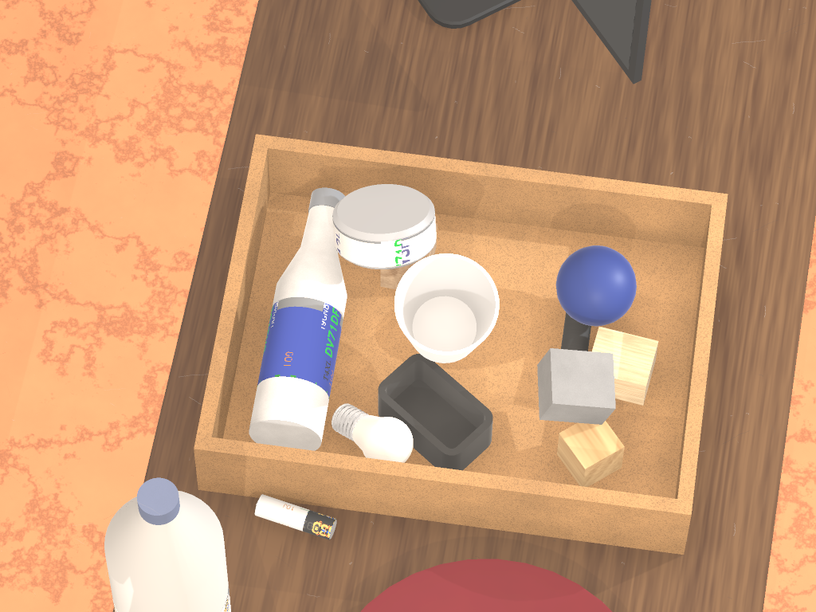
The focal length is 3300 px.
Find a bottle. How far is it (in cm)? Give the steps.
Position in the image: (303, 337)
Opposite edges: (271, 311), (342, 324)
Span in pixels = √((342 − 271)² + (324 − 311)²) = 72 px
True span ≈ 6.0 cm
Distance from the camera = focal length × true span ÷ span in pixels = 3300 × 6.0 ÷ 72 = 275.0 cm
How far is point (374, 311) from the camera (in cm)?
278.6
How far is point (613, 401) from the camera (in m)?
2.662
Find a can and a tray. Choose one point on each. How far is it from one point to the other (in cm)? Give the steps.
Can: at (384, 226), depth ≈ 271.1 cm
Tray: at (436, 413), depth ≈ 273.6 cm
Gap in the image plane ≈ 16.0 cm
Depth gap = 273.6 − 271.1 = 2.5 cm
Total distance = √(gap in the image plane² + depth gap²) = √(16.0² + 2.5²) = 16.2 cm
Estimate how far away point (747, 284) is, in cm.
280.5
